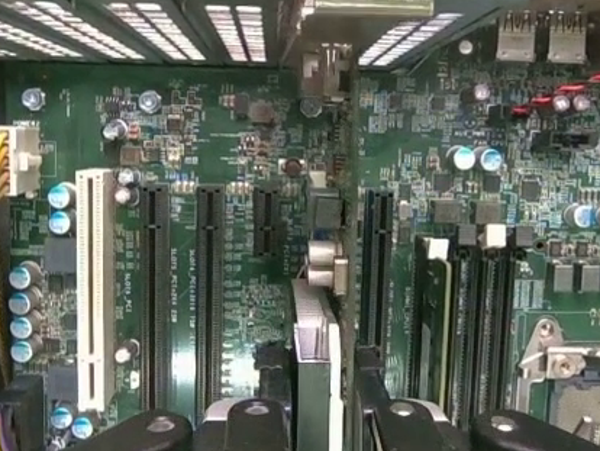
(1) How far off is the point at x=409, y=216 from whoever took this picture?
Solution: The camera is 21.2 centimetres from the point at x=409, y=216.
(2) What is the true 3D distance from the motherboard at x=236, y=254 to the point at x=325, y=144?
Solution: Around 5.2 centimetres.
